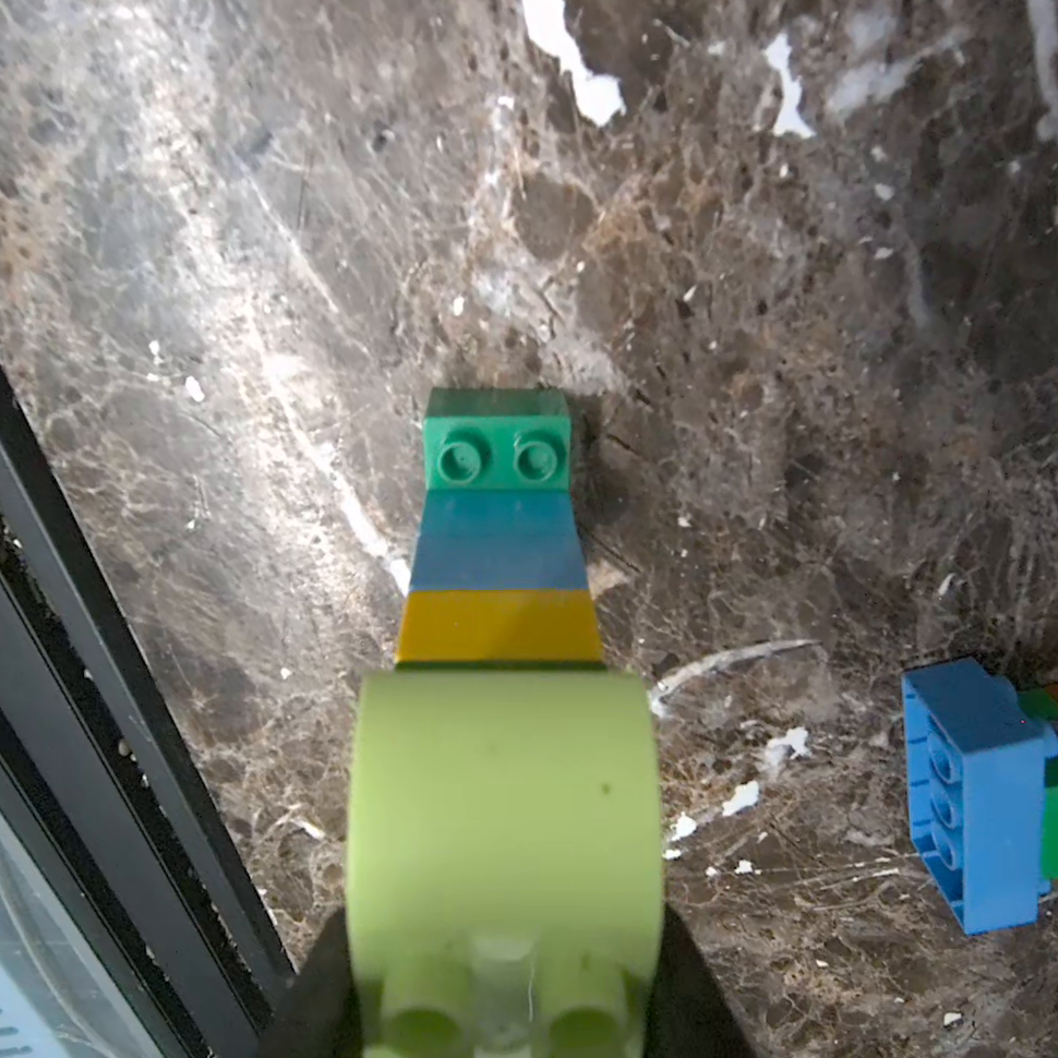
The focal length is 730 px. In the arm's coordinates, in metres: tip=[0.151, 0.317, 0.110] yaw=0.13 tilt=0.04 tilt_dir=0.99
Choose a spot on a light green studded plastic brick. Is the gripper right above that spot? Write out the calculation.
Light green studded plastic brick: at (507, 830)
Where the gripper would land: (498, 933)
Gap right in the image ≈ 0.001 m
Gap up in the image ≈ 0.028 m
Image right, in the arm's axes = (cos(yaw), sin(yaw)) = (cos(0.13), sin(0.13)) = (0.992, 0.130)
Image up, in the arm's axes = (-sin(yaw), cos(yaw)) = (-0.130, 0.992)
Move = gap right × image right + gap up × image up = 0.001 × (0.992, 0.130) + 0.028 × (-0.130, 0.992) = (-0.003, 0.028) m
Target = tip + move = (0.151, 0.317) + (-0.003, 0.028) = (0.148, 0.345) m
Length of the move = √((-0.003)² + 0.028²) = 0.028 m
Lined up (within 0.02 m)? 0.028 ≥ 0.02, so no
